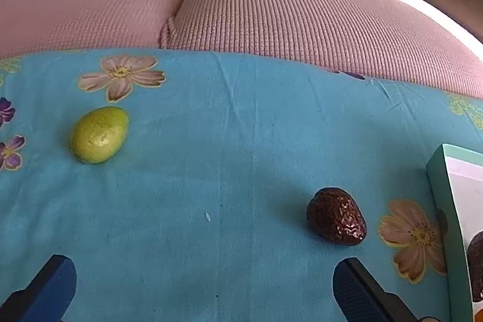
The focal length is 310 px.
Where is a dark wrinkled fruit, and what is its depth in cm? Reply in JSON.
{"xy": [337, 223], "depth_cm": 18.1}
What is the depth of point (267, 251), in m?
0.190
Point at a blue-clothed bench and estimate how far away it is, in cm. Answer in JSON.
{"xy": [196, 265], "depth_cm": 18.4}
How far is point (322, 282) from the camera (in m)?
0.176
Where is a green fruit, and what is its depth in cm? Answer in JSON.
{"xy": [98, 133], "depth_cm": 21.8}
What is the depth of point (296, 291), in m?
0.172
